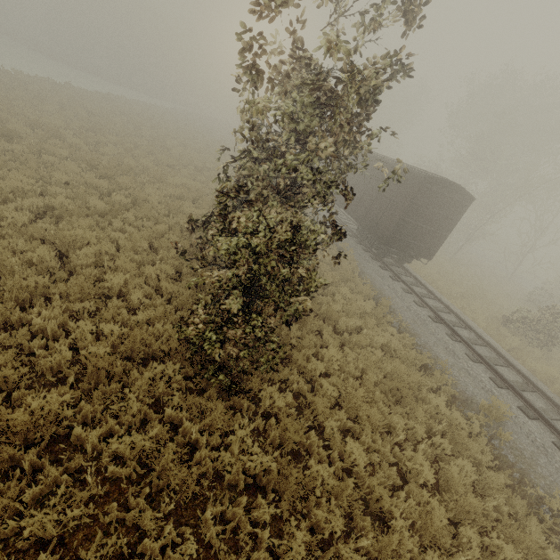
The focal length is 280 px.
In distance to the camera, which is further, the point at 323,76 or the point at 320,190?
the point at 323,76

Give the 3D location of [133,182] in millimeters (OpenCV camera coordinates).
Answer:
(-6476, -4351, 12630)

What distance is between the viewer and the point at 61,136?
14006 millimetres

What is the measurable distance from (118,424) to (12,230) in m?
6.27

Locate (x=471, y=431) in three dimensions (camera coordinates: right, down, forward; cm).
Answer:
(494, 390, 736)

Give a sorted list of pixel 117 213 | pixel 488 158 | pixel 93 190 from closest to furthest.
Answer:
1. pixel 117 213
2. pixel 93 190
3. pixel 488 158

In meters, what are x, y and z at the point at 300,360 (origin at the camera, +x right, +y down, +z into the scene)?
(0.50, 1.94, 6.91)

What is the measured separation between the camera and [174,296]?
293 inches

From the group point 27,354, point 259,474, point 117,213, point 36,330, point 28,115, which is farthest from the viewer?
point 28,115

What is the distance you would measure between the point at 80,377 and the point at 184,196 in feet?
34.8

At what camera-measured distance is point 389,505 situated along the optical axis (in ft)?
15.5

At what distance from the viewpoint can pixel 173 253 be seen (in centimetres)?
887

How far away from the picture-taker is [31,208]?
7.93 m

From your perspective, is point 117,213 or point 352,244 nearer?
point 117,213

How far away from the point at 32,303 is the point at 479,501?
9.79 meters

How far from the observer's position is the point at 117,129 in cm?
1989

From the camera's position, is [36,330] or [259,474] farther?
[36,330]

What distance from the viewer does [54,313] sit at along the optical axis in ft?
18.1

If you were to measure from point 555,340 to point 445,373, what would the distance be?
9.44 m

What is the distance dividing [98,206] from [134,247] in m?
2.51

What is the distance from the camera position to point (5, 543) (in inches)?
126
